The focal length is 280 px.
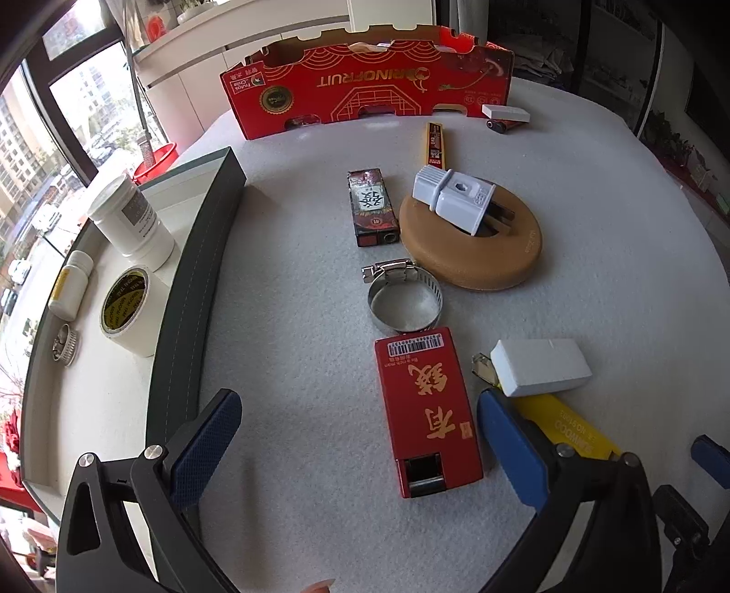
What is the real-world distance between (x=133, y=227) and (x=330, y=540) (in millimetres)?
205

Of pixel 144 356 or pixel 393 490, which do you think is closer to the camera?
pixel 393 490

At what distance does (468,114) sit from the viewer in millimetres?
227

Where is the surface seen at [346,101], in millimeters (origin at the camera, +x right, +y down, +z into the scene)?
(-12, -207, 220)

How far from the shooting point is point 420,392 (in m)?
0.106

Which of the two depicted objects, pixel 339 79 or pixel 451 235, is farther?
pixel 339 79

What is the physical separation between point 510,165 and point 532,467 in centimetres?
21.9

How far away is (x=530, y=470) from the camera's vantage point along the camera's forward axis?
6.4 centimetres

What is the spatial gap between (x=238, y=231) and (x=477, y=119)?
0.860 ft

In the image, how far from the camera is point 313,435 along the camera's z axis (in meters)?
0.112

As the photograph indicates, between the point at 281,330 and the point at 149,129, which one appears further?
the point at 149,129

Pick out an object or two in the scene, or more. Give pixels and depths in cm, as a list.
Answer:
- white block (539,367): 9.7 cm
- metal hose clamp (404,297): 13.8 cm
- red box (427,411): 10.2 cm

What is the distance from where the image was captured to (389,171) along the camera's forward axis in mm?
188

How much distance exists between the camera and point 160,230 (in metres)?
0.155

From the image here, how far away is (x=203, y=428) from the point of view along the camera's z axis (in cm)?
7.9

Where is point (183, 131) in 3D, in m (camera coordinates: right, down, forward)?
(-0.954, -0.983, 1.073)

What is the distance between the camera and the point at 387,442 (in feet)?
0.352

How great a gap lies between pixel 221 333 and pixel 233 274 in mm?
39
